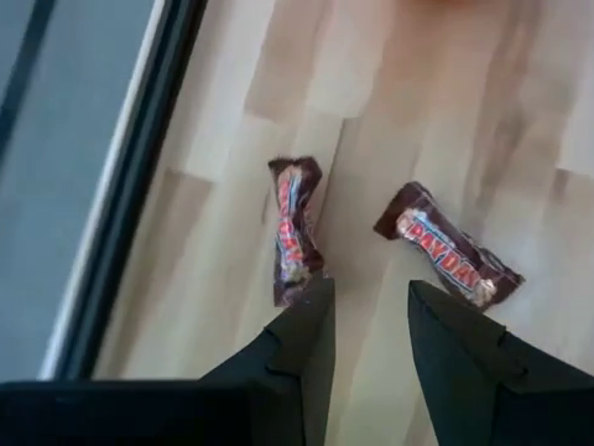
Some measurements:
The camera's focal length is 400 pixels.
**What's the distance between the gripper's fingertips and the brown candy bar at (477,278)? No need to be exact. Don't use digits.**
fifteen centimetres

